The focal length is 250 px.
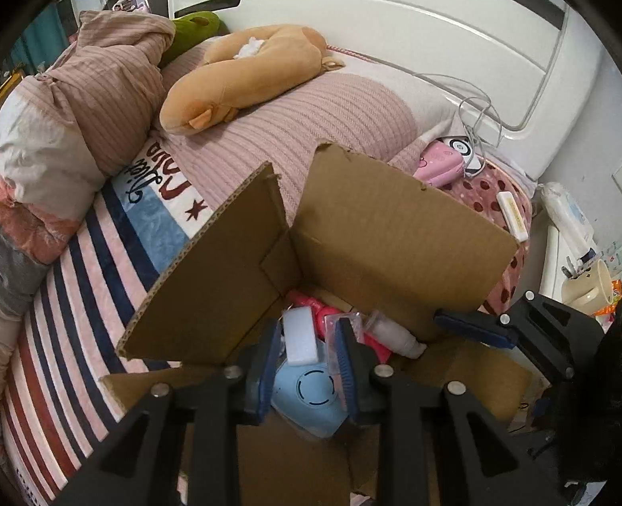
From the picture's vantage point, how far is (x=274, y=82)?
0.294 meters

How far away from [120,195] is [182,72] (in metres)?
0.312

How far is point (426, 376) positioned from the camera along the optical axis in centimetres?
15.1

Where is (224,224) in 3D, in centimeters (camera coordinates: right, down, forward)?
(-4.3, -1.4, 11.7)

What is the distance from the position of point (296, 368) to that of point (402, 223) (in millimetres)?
154

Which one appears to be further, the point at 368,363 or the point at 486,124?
the point at 486,124

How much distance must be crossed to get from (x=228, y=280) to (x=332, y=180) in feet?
0.303

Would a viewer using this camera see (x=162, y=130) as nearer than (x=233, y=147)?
No

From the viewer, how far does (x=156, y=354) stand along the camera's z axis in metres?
0.110

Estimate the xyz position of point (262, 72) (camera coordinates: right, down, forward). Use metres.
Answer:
(-0.069, -0.262, 0.278)

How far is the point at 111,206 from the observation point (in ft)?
1.170

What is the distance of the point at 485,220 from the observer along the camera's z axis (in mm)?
116

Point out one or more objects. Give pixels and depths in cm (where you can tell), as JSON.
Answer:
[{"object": "cup", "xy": [584, 287]}, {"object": "white block", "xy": [303, 337], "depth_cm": 20.7}, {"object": "white bottle", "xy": [396, 334], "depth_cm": 20.0}, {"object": "pink case", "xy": [440, 163], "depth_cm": 29.6}, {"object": "open cardboard box", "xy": [388, 235], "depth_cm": 14.8}, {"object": "tan plush toy", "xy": [245, 75], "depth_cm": 26.9}]

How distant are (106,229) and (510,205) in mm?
694

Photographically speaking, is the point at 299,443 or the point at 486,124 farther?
the point at 486,124

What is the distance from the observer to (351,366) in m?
0.081

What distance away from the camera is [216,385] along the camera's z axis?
0.221 ft

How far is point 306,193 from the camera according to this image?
0.166m
